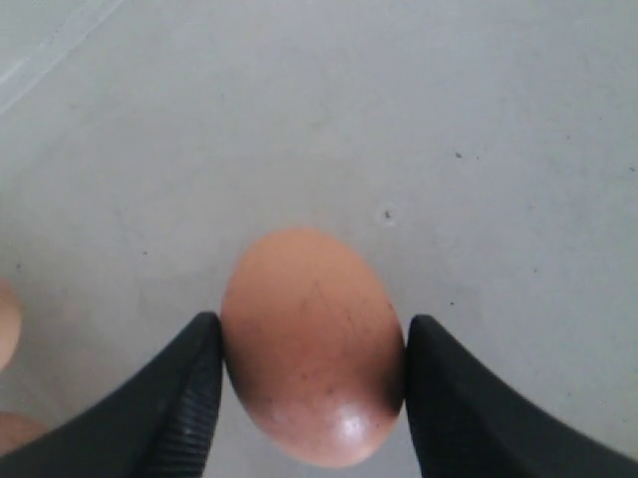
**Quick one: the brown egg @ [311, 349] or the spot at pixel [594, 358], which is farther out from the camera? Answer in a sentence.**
Comparing the spot at pixel [594, 358] with the brown egg @ [311, 349], the object at greater depth is the spot at pixel [594, 358].

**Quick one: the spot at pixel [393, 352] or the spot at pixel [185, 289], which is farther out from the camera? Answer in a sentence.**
Comparing the spot at pixel [185, 289] with the spot at pixel [393, 352], the object at greater depth is the spot at pixel [185, 289].

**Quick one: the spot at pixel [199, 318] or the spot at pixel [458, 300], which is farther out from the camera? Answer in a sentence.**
Comparing the spot at pixel [458, 300] with the spot at pixel [199, 318], the object at greater depth is the spot at pixel [458, 300].

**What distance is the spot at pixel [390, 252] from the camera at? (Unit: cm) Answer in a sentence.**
The distance between the camera and the spot at pixel [390, 252] comes out to 14.8 centimetres.

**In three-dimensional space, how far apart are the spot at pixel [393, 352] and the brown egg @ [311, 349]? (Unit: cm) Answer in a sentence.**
The straight-line distance between the spot at pixel [393, 352] and the brown egg @ [311, 349] is 2.0 centimetres.

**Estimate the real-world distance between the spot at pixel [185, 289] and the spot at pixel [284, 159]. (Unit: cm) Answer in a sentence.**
From the spot at pixel [185, 289] to the spot at pixel [284, 159] it is 4.9 centimetres.

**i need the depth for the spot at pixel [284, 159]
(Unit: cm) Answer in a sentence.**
The spot at pixel [284, 159] has a depth from the camera of 14.7 centimetres.

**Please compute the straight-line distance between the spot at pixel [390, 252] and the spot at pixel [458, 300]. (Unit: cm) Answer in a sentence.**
Measured in 3D, the distance from the spot at pixel [390, 252] to the spot at pixel [458, 300] is 2.5 centimetres.

